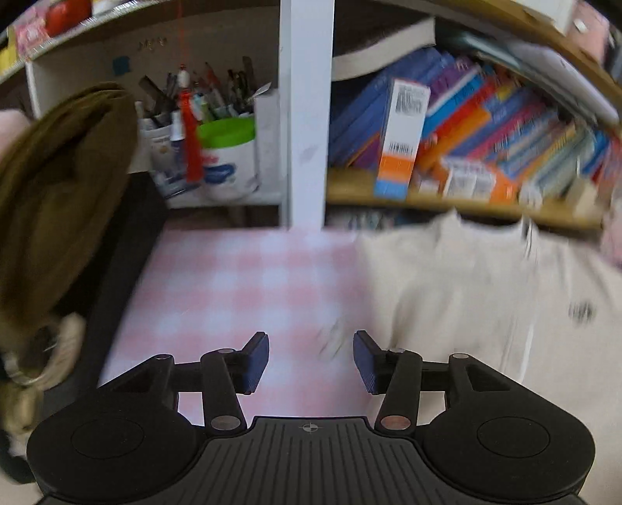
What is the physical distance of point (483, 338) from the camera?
0.808ft

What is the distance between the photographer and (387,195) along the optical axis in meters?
0.350

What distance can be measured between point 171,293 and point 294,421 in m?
0.253

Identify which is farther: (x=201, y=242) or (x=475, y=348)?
(x=201, y=242)

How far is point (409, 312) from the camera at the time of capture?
0.888 feet

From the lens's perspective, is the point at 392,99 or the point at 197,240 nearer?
the point at 392,99

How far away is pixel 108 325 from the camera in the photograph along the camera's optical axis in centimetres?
22.2

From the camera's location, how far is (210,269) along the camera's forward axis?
300 millimetres

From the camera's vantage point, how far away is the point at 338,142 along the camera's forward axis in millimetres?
373

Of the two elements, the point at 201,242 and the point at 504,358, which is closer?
the point at 504,358

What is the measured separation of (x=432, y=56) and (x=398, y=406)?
1.351 feet

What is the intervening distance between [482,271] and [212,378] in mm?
335

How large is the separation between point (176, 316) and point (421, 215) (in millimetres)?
333

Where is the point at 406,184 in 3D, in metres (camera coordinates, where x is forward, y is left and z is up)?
(0.336, -0.118, 0.103)

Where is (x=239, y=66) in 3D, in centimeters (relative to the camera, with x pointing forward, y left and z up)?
(39.4, 12.2, 34.2)

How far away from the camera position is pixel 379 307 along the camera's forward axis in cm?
27.4

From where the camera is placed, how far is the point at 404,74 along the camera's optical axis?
0.306m

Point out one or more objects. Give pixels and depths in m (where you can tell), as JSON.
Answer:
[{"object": "olive-brown garment", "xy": [58, 187]}, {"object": "pen holder", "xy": [218, 148], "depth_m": 0.338}, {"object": "bare checked cover", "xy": [241, 288], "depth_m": 0.284}]
